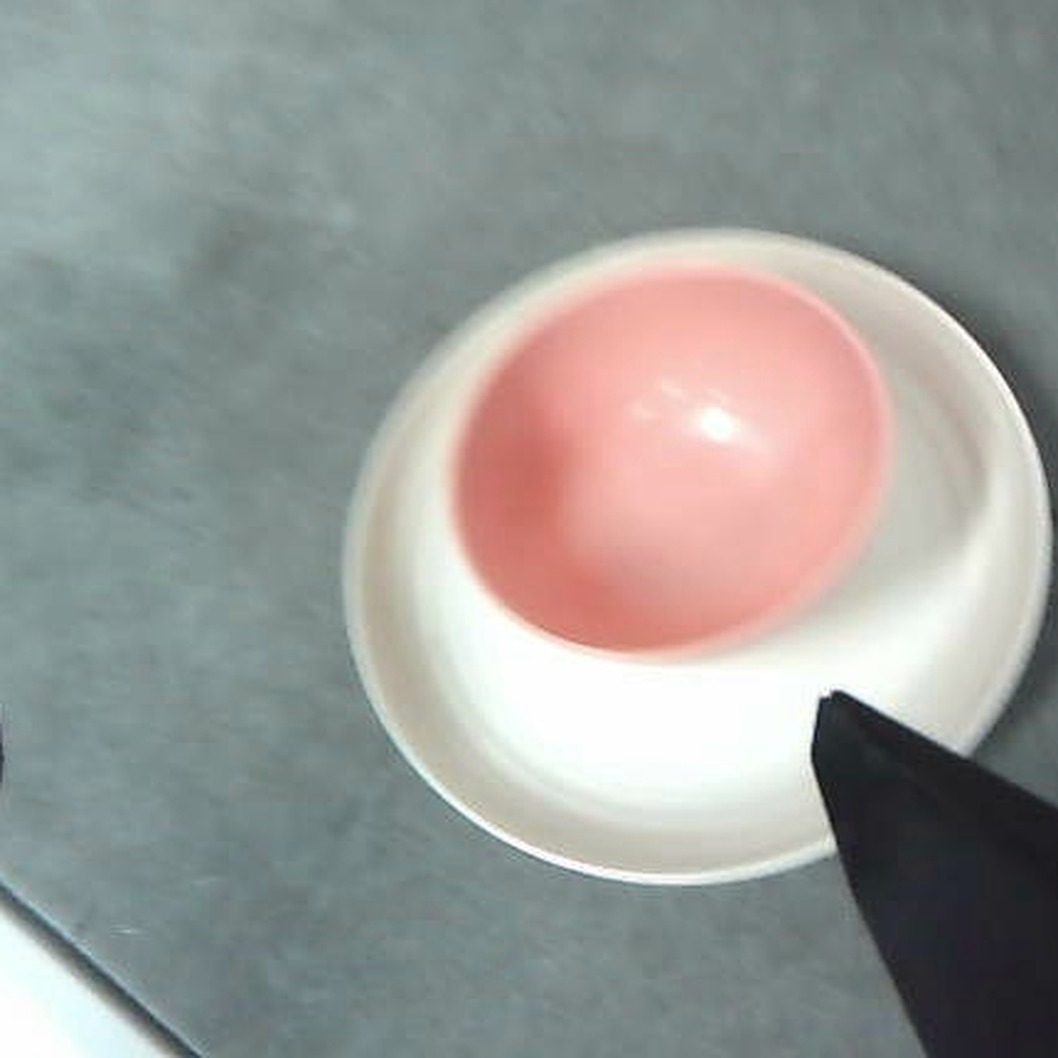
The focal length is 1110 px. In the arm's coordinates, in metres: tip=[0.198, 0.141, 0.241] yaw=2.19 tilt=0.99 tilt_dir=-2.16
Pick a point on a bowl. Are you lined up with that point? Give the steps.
Bowl: at (672, 453)
Spot straight below the gripper: (795, 961)
Gap right in the picture ≈ -0.011 m
Gap up in the picture ≈ 0.150 m
Picture right, in the arm's axes = (cos(yaw), sin(yaw)) = (cos(2.19), sin(2.19)) = (-0.580, 0.814)
Picture up, in the arm's axes = (-sin(yaw), cos(yaw)) = (-0.814, -0.580)
Move = gap right · picture right + gap up · picture up = -0.011 · (-0.580, 0.814) + 0.150 · (-0.814, -0.580) = (-0.116, -0.096) m
Goal = tip + move = (0.198, 0.141) + (-0.116, -0.096) = (0.082, 0.045) m
Length of the move = √((-0.116)² + (-0.096)²) = 0.151 m
Lined up (within 0.02 m)? 0.151 ≥ 0.02, so no
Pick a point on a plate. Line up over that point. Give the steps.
Plate: at (636, 768)
Spot straight below the gripper: (795, 961)
Gap right in the picture ≈ -0.034 m
Gap up in the picture ≈ 0.052 m
Picture right, in the arm's axes = (cos(yaw), sin(yaw)) = (cos(2.19), sin(2.19)) = (-0.580, 0.814)
Picture up, in the arm's axes = (-sin(yaw), cos(yaw)) = (-0.814, -0.580)
Move = gap right · picture right + gap up · picture up = -0.034 · (-0.580, 0.814) + 0.052 · (-0.814, -0.580) = (-0.023, -0.058) m
Goal = tip + move = (0.198, 0.141) + (-0.023, -0.058) = (0.175, 0.083) m
Length of the move = √((-0.023)² + (-0.058)²) = 0.062 m
Lined up before the move (within 0.02 m)? 0.062 ≥ 0.02, so no
